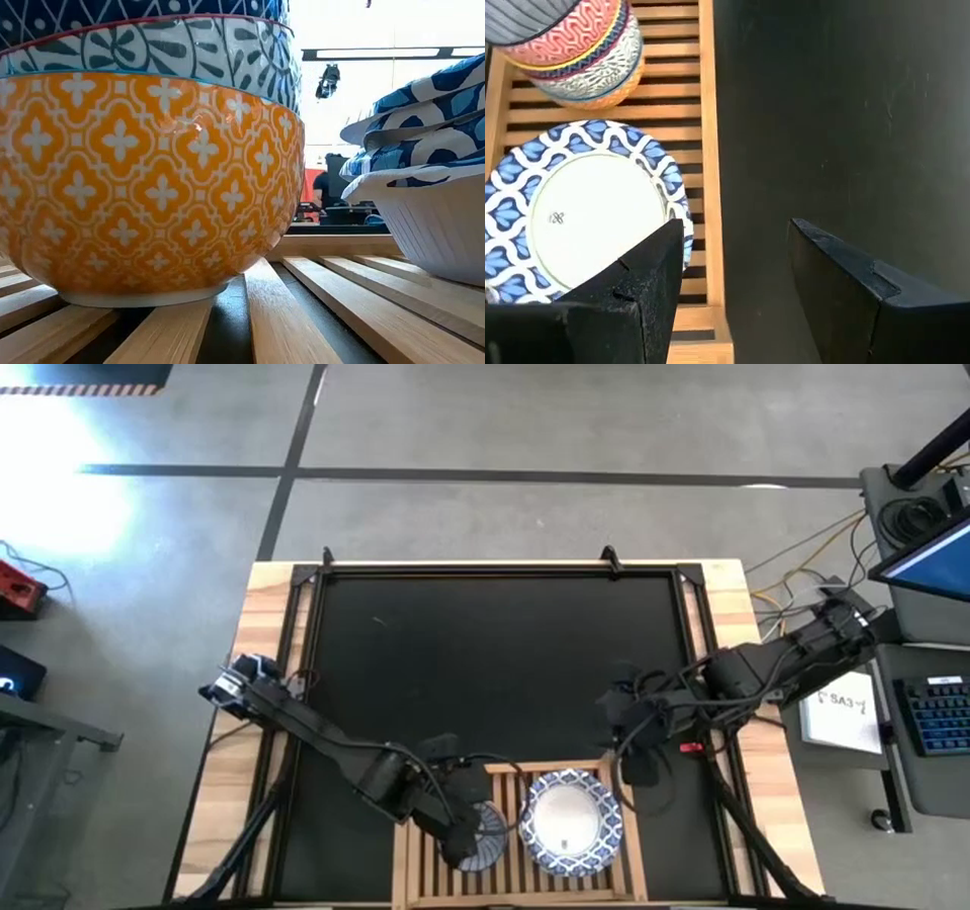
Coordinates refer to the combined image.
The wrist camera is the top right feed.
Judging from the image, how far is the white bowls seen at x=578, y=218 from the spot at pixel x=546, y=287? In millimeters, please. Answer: 66 mm
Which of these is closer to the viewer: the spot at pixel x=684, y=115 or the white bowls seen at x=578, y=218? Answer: the white bowls seen at x=578, y=218
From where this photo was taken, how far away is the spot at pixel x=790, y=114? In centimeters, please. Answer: 38 cm
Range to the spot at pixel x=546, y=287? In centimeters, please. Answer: 28 cm
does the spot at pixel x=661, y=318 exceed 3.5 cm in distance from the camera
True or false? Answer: true
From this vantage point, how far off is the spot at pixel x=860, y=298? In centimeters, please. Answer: 7 cm
